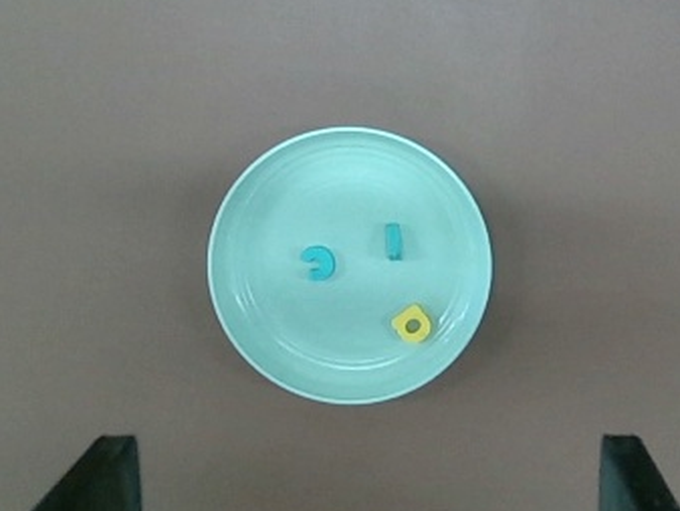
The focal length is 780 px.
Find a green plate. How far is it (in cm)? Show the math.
Pixel: (331, 188)
Edges: (208, 265), (491, 265)
Size in pixels = 491 - 208 = 283 px
True size ~ 19.6 cm
Depth = focal length * true size / size in pixels = 780 * 19.6 / 283 = 54.0 cm
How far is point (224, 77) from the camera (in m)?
0.551
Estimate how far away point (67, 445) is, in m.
0.579
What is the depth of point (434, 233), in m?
0.560
